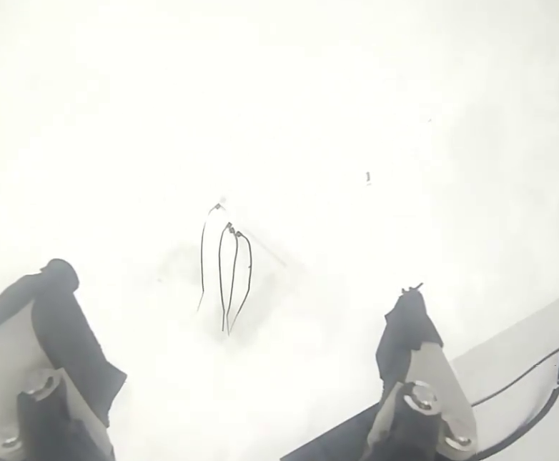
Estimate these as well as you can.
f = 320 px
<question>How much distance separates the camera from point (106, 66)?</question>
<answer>Roughly 26.3 cm.</answer>
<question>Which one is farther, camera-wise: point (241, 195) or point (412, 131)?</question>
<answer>Point (412, 131).</answer>
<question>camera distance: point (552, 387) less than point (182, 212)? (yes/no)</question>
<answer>No.</answer>
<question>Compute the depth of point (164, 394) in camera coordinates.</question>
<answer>Roughly 26.3 cm.</answer>
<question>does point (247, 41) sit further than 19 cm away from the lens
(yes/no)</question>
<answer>Yes.</answer>
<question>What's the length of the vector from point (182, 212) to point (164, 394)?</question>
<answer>Roughly 16.8 cm.</answer>
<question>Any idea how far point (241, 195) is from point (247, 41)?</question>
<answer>Roughly 12.4 cm.</answer>
